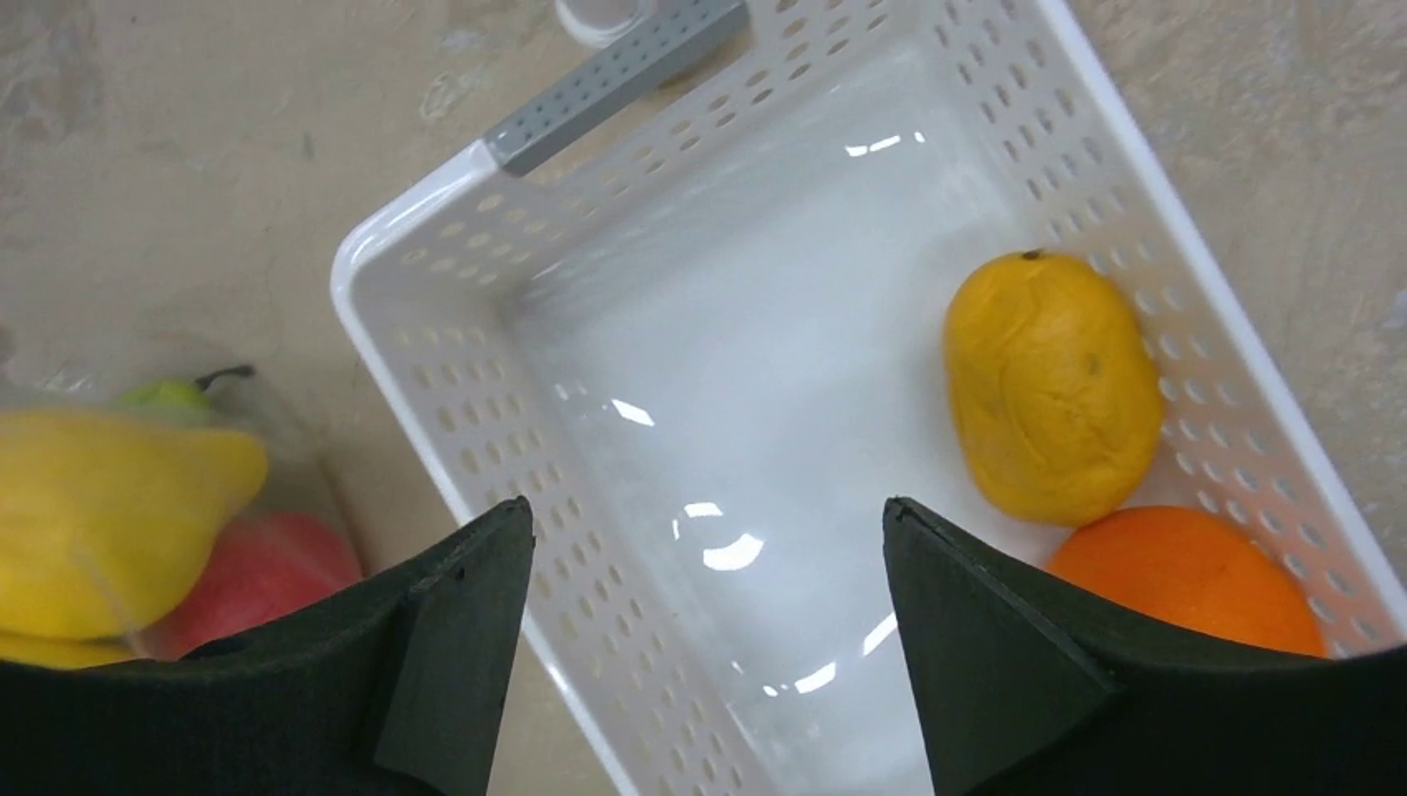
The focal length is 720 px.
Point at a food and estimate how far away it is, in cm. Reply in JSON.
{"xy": [1052, 377], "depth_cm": 20.1}
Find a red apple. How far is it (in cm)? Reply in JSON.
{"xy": [281, 564], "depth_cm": 25.1}
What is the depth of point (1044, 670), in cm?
7.9
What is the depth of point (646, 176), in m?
0.255
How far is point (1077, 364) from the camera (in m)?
0.200
